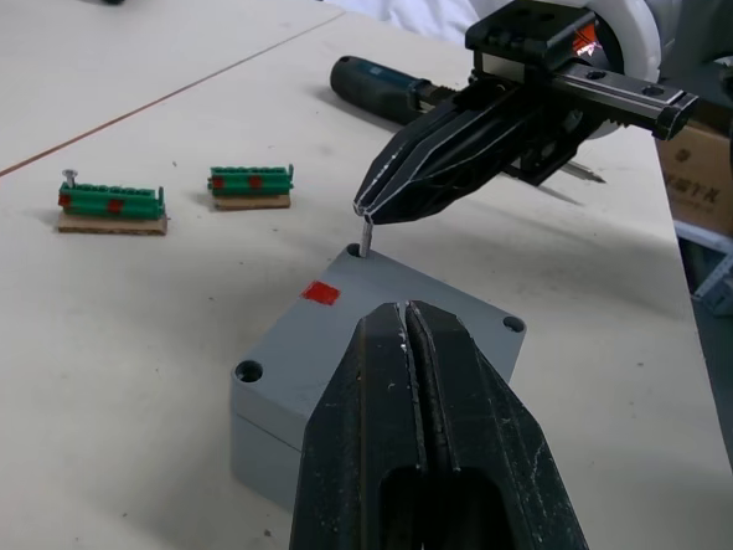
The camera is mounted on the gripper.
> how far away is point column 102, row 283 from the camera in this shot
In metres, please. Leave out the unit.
0.216
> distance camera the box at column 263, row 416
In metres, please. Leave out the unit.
0.136
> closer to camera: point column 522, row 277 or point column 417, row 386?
point column 417, row 386
